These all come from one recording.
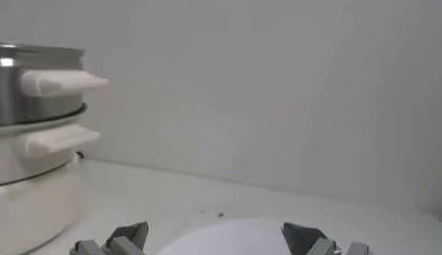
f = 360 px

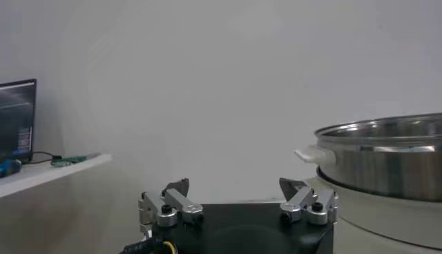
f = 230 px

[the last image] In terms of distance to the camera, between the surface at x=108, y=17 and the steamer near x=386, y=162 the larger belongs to the surface at x=108, y=17.
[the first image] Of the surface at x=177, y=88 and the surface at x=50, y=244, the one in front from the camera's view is the surface at x=50, y=244.
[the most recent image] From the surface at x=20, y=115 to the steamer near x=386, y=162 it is 35.6 inches.
